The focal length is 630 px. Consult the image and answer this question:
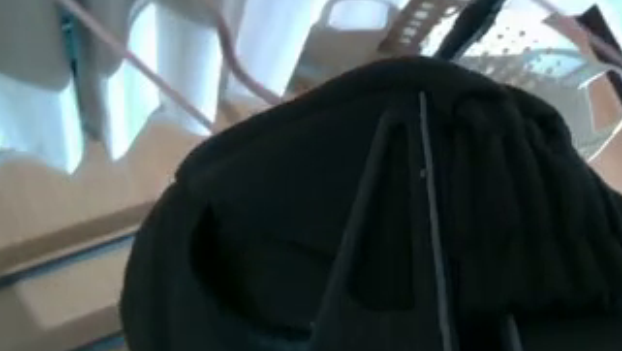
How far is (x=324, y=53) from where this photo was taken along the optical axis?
1364 mm

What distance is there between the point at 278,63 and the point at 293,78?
0.25 metres

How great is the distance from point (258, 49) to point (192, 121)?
0.21 meters

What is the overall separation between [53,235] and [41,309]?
0.436ft

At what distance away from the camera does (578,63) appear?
1256 mm

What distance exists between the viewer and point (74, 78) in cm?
97.6

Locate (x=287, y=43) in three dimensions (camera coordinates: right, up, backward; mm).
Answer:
(-39, 238, -1147)

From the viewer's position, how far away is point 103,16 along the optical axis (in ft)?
2.69

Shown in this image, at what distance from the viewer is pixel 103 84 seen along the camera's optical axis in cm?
97.5

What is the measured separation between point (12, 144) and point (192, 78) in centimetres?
33.9

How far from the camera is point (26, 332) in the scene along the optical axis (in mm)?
1181

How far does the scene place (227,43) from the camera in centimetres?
112.7

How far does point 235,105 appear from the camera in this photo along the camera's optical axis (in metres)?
1.38

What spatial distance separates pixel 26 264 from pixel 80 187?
0.17m

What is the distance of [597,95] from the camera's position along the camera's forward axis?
163.9cm

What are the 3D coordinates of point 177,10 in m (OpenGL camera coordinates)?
(-0.192, 0.242, -0.949)

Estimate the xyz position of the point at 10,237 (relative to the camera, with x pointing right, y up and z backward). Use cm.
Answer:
(-53.3, -10.9, -122.6)
